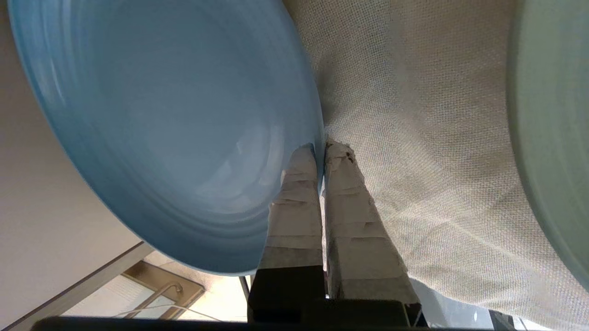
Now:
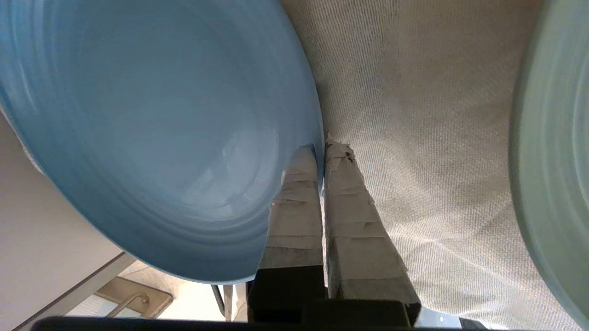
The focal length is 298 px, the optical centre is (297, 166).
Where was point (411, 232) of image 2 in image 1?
[425, 212]
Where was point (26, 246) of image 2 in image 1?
[70, 220]
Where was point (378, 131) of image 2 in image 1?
[389, 103]
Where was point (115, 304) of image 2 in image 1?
[151, 292]
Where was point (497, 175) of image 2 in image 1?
[511, 144]
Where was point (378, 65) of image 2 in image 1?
[386, 32]
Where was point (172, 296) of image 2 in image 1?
[204, 287]
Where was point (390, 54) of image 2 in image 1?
[396, 19]
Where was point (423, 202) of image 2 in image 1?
[436, 178]
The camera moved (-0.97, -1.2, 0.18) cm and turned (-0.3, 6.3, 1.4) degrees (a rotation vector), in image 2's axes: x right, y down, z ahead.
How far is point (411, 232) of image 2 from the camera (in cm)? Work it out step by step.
Same point in image 1: (425, 212)
Lens distortion: small
Corrected for the turn = (425, 212) rotated by (0.3, -6.3, -1.4) degrees = (389, 206)
Shift in y = 206 - 232 = -26 px
Pixels from centre = 206 - 166 = 40 px
Depth = (focal length * move down - pixels from centre * move ahead) / shift = (298 * (-1.2) - 40 * 0.18) / (-26) = (-357.6 - 7.2) / (-26) = -364.8 / (-26) = 14.0 cm
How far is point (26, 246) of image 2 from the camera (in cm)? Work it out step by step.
Same point in image 1: (70, 220)
Lens distortion: small
Corrected for the turn = (70, 220) rotated by (0.3, -6.3, -1.4) degrees = (15, 230)
Shift in y = 230 - 246 = -16 px
Pixels from centre = 230 - 166 = 64 px
Depth = (focal length * move down - pixels from centre * move ahead) / shift = (298 * (-1.2) - 64 * 0.18) / (-16) = (-357.6 - 11.52) / (-16) = -369.12 / (-16) = 23.1 cm
